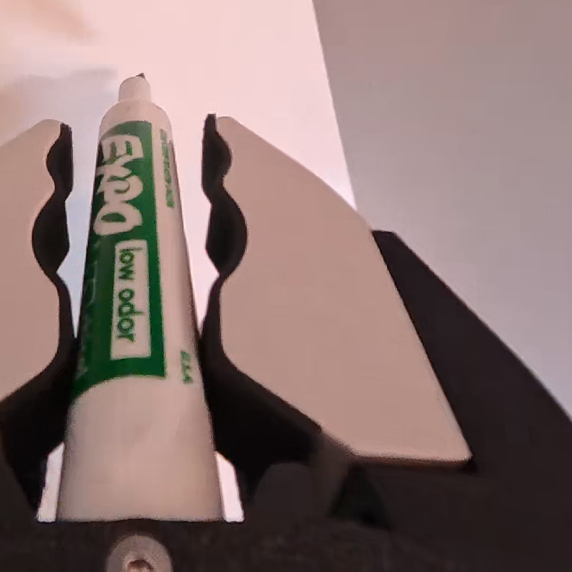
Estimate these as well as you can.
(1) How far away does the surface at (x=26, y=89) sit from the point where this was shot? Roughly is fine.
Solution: 14cm or so.
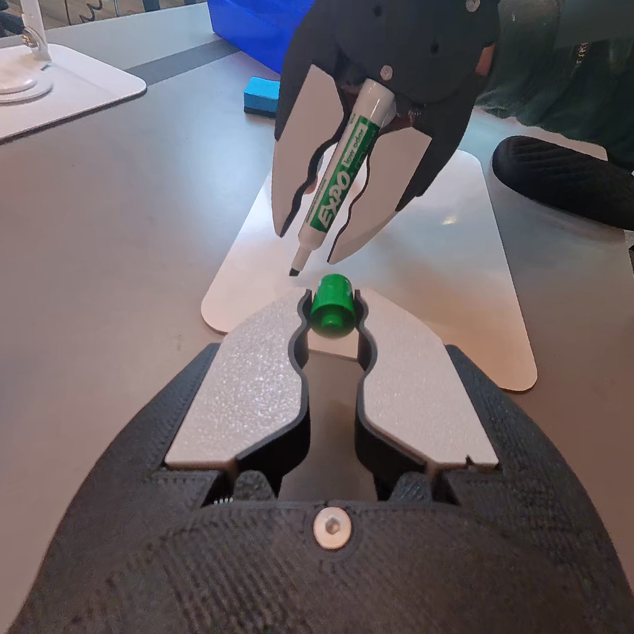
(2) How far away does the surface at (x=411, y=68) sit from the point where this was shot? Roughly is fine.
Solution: 15cm or so.
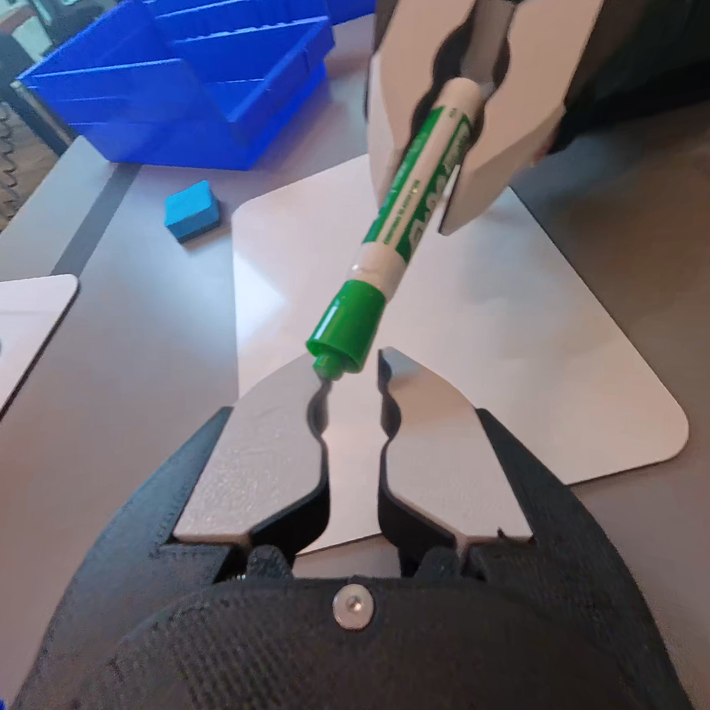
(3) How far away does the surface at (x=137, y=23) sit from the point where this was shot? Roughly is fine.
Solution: 48cm or so.
